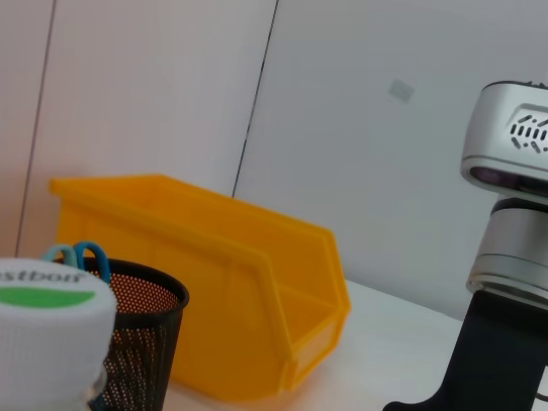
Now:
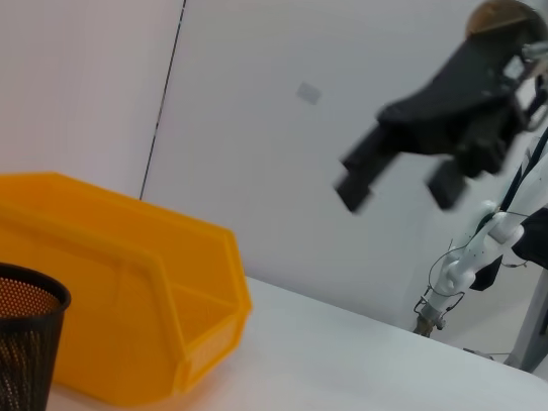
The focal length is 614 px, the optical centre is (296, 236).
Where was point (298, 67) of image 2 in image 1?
[391, 64]
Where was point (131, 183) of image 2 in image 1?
[224, 183]
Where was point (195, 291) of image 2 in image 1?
[294, 290]
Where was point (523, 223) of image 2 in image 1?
out of view
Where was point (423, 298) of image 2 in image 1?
hidden
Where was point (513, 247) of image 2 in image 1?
out of view
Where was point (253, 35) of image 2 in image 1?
[345, 34]
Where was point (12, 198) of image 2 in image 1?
[123, 199]
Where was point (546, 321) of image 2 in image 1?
out of view
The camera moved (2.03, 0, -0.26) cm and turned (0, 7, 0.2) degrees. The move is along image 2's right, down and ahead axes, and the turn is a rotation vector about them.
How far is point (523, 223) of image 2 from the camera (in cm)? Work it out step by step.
In image 1: out of view, so can't triangulate
Estimated depth ≈ 197.0 cm
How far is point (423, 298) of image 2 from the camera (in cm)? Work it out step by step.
In image 1: hidden, so can't triangulate
Estimated depth ≈ 208.9 cm
